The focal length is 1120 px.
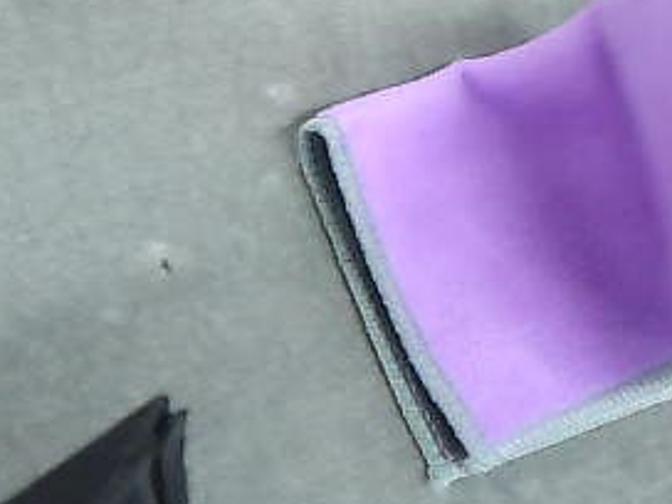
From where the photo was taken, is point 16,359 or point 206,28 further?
point 206,28

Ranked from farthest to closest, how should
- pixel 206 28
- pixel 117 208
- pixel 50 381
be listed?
pixel 206 28, pixel 117 208, pixel 50 381

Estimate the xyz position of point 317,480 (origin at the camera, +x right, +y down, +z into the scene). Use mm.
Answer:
(-5, 64, 326)

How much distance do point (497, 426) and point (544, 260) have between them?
55 millimetres

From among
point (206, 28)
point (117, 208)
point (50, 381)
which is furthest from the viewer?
point (206, 28)

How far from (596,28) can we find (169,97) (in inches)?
5.36

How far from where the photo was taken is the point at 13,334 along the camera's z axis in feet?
1.057

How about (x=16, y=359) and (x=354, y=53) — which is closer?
(x=16, y=359)

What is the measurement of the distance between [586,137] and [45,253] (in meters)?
0.167

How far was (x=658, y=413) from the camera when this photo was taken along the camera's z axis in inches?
14.00

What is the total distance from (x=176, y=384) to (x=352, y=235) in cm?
7.0

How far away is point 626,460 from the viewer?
0.348 meters

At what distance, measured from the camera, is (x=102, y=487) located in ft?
0.354

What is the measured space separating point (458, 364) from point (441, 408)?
0.047 feet

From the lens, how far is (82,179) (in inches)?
13.48

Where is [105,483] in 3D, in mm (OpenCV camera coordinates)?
(-21, 21, 109)

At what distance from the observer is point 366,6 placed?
1.269ft

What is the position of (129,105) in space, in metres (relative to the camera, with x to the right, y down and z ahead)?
(-0.064, -0.046, 0.354)

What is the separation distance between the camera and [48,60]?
354mm

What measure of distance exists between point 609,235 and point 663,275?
21 mm

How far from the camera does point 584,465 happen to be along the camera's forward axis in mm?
344

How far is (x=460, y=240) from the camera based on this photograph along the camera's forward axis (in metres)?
0.346
